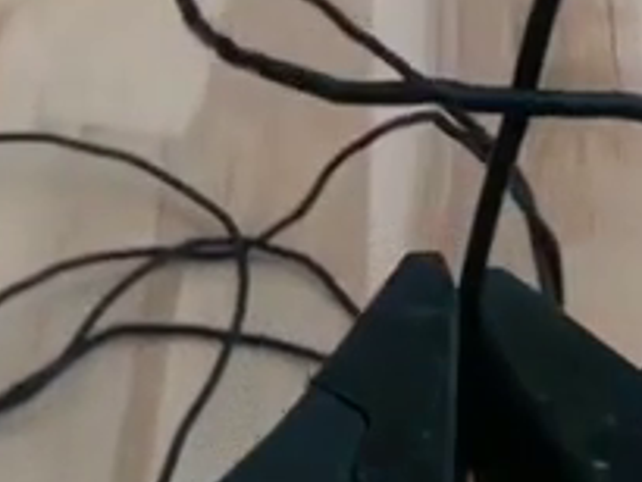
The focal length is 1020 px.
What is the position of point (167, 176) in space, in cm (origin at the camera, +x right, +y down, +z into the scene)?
(-3.7, -1.6, 25.1)

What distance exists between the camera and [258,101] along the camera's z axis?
0.889 ft

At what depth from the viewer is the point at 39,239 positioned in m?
0.237

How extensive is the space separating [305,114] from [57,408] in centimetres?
10.1

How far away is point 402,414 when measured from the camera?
72 mm

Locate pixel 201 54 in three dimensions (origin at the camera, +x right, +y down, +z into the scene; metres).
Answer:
(-0.032, -0.052, 0.277)

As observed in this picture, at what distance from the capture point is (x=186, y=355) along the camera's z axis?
226 mm

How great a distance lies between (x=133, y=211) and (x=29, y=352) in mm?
42

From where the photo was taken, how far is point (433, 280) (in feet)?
0.327

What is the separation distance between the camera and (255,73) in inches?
10.81

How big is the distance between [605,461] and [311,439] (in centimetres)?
1.9

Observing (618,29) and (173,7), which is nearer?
(173,7)

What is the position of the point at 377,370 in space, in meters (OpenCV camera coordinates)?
(0.004, 0.010, 0.079)

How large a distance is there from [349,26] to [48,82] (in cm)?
8.4

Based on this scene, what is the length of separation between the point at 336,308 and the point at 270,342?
0.060 feet

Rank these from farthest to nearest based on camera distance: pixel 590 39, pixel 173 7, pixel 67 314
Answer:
pixel 590 39 → pixel 173 7 → pixel 67 314

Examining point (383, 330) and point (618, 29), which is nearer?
point (383, 330)

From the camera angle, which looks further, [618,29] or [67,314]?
[618,29]

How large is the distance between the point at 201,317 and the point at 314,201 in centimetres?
4.3

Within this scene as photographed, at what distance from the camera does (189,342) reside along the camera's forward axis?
228mm

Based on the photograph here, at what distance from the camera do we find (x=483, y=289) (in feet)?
0.318

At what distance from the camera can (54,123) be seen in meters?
0.256

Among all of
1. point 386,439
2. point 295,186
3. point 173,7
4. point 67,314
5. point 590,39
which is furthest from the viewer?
point 590,39
